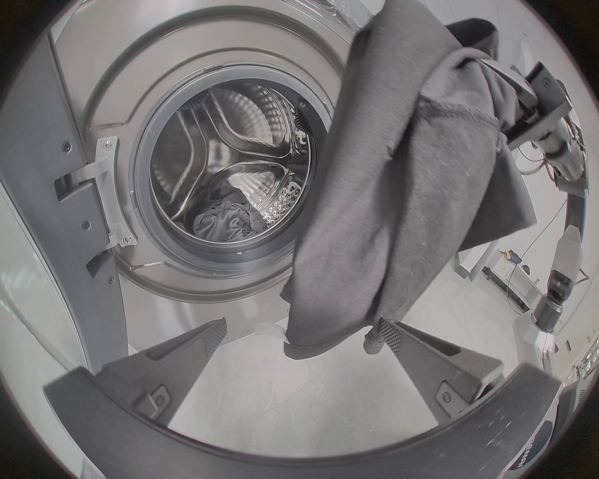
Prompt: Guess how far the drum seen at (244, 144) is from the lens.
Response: 42.0 centimeters.

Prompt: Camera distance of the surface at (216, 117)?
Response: 33.3 centimeters.

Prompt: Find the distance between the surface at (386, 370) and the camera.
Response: 43.9 centimeters.

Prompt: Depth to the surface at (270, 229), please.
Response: 38.7 centimeters.

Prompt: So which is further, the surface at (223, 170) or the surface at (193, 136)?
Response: The surface at (223, 170).

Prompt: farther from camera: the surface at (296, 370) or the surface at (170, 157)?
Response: The surface at (296, 370).

